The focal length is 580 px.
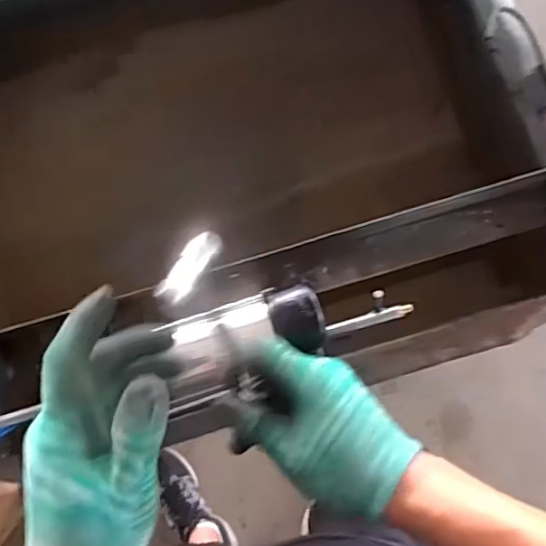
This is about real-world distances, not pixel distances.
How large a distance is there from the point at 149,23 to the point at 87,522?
2.400 ft

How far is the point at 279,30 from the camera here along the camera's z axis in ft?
2.794

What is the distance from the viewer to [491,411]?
1.430 m

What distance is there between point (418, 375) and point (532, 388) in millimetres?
281

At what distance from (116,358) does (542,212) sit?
0.518 m

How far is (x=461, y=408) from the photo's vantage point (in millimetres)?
1427

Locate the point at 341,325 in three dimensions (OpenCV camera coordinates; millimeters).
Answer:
(62, 50, 548)

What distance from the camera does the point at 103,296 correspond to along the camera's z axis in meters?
0.328

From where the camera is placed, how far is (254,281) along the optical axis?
0.628 m

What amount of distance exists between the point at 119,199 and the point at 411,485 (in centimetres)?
66.9

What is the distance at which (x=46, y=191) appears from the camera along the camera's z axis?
33.15 inches

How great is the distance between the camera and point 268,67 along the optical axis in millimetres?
863

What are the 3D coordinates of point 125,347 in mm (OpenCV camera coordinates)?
(-91, 45, 349)

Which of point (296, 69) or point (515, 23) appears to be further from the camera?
point (296, 69)

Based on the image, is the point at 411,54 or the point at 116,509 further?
the point at 411,54

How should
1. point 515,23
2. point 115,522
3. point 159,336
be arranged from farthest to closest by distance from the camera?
point 515,23 > point 159,336 > point 115,522

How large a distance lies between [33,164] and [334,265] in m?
0.476

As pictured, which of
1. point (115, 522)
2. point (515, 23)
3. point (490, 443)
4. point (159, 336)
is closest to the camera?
point (115, 522)

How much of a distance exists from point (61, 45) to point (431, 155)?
0.540 metres

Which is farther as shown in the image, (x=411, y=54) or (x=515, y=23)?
(x=411, y=54)

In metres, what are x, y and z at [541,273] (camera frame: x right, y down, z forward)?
(0.399, 0.001, 0.895)

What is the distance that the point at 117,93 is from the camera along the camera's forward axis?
0.855 metres

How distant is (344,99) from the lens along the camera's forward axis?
85.5 cm
